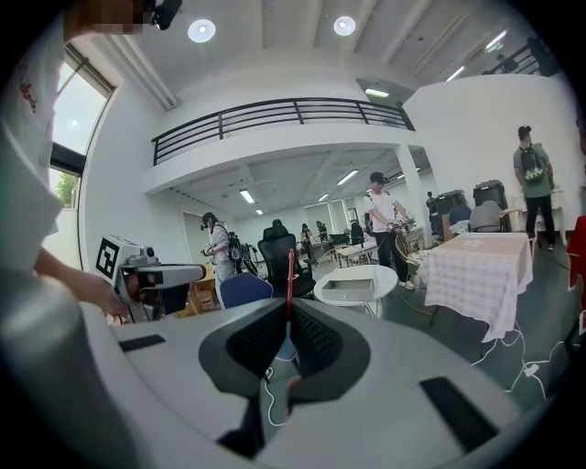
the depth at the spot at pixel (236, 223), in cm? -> The depth is 508 cm.
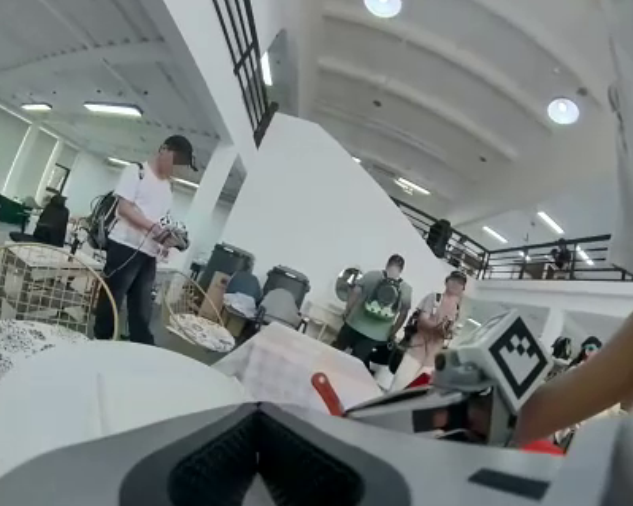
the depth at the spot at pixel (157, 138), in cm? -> The depth is 393 cm.
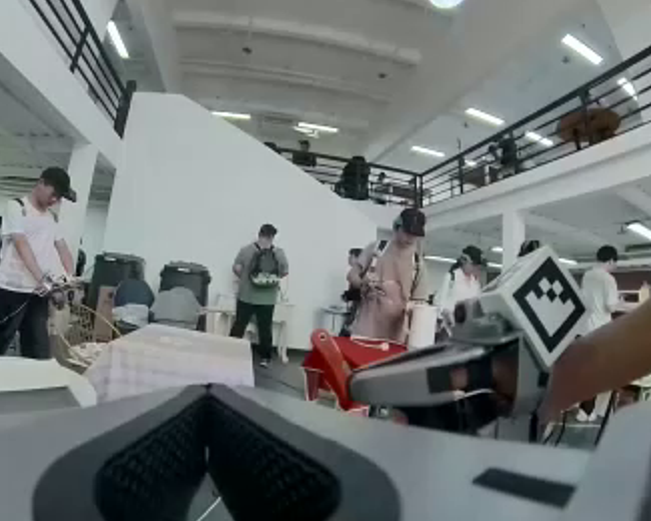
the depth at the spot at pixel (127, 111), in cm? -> The depth is 367 cm.
